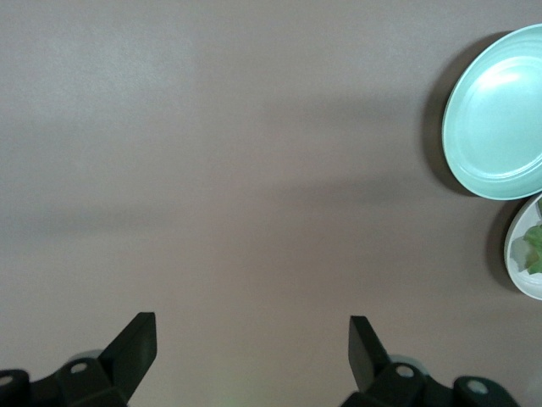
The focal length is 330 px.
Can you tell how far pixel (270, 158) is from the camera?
397 millimeters

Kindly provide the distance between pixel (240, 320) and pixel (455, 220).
333 millimeters

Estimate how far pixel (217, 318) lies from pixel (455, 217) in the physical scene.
361 millimeters

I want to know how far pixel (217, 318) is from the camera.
471 millimeters

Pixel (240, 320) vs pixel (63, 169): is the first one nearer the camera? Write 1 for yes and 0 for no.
0

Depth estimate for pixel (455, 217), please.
446 millimeters

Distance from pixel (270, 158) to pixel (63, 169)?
244 millimeters

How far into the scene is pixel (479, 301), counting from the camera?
499 millimeters

